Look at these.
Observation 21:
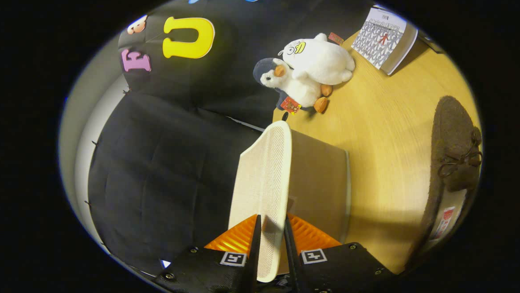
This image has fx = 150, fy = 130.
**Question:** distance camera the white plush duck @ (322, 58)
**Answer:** 264 mm.

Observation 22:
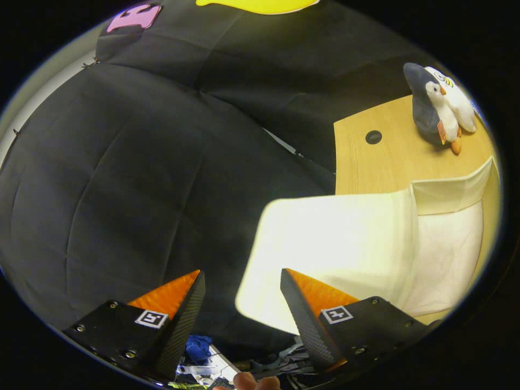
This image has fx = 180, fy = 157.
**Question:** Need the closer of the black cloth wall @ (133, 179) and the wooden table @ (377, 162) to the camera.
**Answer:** The wooden table.

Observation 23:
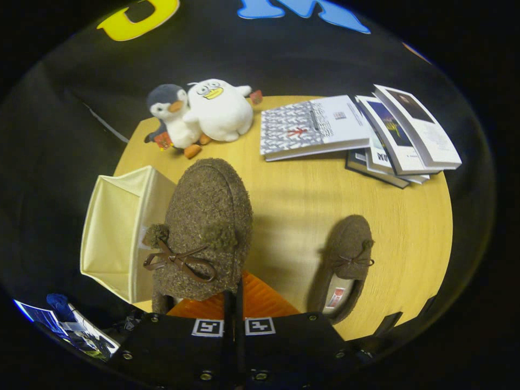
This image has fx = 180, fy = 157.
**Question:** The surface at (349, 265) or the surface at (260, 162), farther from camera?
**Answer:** The surface at (260, 162).

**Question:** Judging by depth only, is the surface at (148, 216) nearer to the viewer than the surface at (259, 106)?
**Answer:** Yes.

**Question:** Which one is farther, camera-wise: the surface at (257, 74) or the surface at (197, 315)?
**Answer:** The surface at (257, 74).

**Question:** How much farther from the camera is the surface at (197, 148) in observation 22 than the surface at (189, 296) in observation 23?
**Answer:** 559 mm.

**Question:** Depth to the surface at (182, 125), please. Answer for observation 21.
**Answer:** 948 mm.

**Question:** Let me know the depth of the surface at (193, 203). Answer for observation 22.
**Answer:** 619 mm.

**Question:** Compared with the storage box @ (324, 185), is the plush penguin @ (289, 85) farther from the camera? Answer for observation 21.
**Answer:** Yes.

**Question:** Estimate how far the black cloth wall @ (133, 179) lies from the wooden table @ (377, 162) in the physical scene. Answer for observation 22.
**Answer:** 771 mm.

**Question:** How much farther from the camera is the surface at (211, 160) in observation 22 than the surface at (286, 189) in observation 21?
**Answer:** 542 mm.

